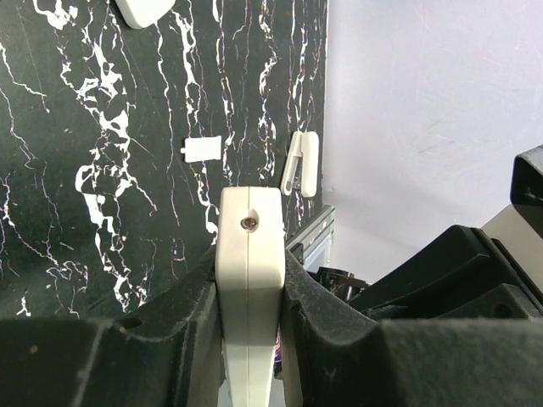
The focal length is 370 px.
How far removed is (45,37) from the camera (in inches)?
8.95

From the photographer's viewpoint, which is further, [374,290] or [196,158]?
[196,158]

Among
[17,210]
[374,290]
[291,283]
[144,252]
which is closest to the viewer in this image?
[291,283]

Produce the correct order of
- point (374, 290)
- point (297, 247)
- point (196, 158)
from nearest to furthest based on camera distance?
point (374, 290) < point (196, 158) < point (297, 247)

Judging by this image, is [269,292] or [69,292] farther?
[69,292]

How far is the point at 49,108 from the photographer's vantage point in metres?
0.236

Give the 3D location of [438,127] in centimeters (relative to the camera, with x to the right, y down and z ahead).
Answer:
(31.0, -14.1, 69.4)

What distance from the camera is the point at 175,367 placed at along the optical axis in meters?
0.059

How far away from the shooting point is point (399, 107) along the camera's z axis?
2.350ft

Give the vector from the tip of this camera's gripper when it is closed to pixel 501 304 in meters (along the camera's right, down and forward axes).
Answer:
(0.112, 0.026, 0.018)

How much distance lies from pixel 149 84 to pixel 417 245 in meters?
0.656

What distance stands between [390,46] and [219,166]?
0.460 metres

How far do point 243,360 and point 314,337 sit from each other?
90 mm

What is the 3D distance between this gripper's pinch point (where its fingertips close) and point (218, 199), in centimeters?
29.1

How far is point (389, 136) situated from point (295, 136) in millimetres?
247

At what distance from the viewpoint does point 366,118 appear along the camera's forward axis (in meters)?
0.754

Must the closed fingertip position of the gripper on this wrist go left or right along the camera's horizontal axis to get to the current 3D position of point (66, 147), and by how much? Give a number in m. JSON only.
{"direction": "left", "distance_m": 0.135}

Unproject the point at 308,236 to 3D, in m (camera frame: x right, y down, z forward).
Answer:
(0.073, 0.065, 0.737)

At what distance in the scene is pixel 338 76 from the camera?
755mm

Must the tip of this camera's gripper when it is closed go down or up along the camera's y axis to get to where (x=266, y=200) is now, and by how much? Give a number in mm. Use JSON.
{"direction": "up", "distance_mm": 20}

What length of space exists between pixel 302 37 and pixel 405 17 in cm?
22.4

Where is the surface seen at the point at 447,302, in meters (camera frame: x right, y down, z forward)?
(0.093, 0.052, 0.196)

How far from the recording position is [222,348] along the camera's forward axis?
130 millimetres

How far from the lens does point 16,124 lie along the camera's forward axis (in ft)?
0.718

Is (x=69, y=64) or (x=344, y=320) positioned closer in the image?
(x=344, y=320)

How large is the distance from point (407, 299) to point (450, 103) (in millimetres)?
585

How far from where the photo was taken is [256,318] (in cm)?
11.8
